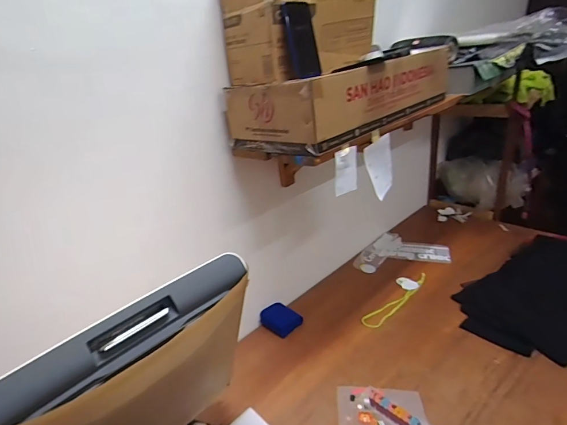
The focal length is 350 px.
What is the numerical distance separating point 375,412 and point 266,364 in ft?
1.066

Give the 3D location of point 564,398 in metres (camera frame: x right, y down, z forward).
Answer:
(0.694, 0.464, 0.946)

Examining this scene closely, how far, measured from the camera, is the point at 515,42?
114.1 centimetres

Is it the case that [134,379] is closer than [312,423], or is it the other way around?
[134,379]

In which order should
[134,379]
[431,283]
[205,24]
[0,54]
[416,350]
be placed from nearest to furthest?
[134,379] < [0,54] < [205,24] < [416,350] < [431,283]

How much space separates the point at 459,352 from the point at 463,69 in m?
0.877

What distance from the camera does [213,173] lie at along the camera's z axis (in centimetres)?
93.3

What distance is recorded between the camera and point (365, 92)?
0.822 meters

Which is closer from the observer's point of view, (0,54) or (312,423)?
(0,54)

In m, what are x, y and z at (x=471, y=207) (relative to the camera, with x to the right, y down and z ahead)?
(0.907, -0.023, 1.802)

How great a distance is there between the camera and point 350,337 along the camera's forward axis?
1141 millimetres

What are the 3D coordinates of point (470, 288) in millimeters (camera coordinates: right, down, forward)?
(621, 256, 1240)

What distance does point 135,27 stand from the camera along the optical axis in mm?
700

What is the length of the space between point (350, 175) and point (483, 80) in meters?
0.619

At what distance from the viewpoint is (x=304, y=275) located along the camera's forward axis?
1.354 m

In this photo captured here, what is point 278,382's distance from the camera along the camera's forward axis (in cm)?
101.9

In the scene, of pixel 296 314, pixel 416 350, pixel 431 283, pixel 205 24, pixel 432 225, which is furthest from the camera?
pixel 432 225

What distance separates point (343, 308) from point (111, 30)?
1079 millimetres

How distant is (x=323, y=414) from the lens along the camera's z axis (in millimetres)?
931

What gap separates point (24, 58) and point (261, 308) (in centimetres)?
97.6

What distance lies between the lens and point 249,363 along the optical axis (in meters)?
1.061

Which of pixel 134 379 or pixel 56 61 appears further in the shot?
pixel 56 61

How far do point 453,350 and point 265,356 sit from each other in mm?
559
